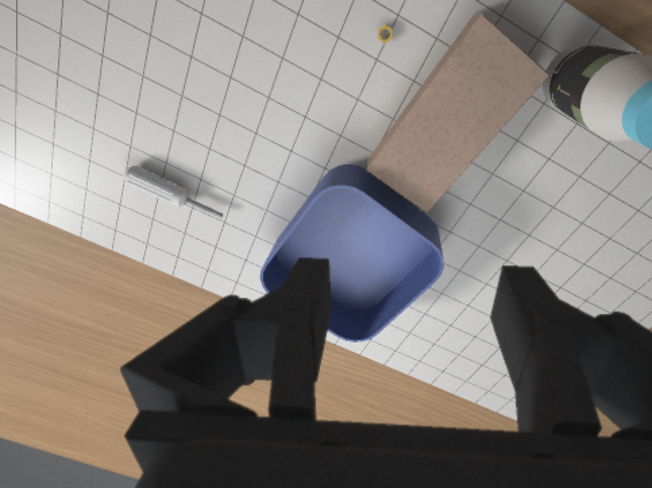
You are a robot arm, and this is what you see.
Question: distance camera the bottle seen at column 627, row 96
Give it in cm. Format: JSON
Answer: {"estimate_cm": 17.6}

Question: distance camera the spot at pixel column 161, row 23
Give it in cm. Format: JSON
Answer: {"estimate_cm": 29.2}

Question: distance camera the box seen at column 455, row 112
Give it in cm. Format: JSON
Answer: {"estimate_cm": 25.7}

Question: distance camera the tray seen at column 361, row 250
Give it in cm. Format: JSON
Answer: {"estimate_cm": 35.4}

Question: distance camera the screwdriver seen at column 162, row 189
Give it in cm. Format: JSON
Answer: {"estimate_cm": 34.1}

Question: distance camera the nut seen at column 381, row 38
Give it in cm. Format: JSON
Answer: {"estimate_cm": 26.6}

